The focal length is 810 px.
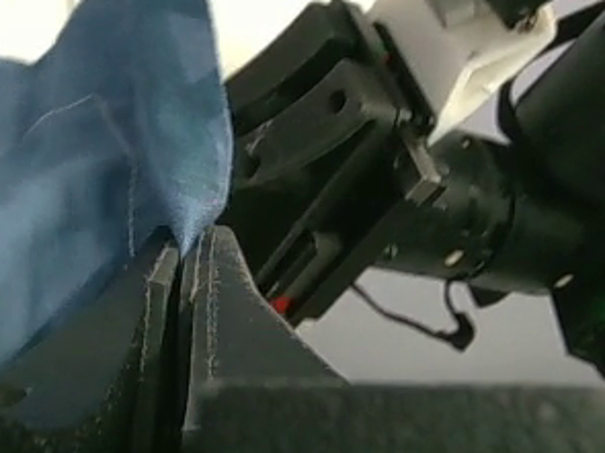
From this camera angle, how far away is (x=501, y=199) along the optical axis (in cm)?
27.9

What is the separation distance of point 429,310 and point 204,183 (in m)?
0.695

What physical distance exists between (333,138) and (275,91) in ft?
0.104

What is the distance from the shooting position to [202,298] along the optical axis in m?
0.104

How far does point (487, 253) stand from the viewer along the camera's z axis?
288 mm

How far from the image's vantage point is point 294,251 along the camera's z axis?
0.839ft

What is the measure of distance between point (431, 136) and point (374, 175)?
20 mm

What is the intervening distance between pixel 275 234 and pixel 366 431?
0.219 metres

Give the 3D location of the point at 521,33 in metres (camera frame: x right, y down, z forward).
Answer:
(0.061, -0.054, 0.225)

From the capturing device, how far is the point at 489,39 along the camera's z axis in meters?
0.225

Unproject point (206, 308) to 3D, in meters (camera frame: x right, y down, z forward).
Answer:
(-0.012, 0.010, 0.101)

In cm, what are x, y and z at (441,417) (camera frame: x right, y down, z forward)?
(0.6, 0.8, 3.4)

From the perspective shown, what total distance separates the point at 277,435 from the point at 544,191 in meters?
0.270

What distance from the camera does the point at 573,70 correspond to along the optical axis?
26.4 centimetres

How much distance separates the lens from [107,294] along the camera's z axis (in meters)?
0.105

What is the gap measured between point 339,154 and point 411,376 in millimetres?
649

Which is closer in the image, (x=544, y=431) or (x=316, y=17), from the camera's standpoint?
(x=544, y=431)

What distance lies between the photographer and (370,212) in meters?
0.249

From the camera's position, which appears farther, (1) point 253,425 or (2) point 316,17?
(2) point 316,17

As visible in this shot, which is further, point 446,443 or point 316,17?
point 316,17

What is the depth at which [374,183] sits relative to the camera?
0.245 m
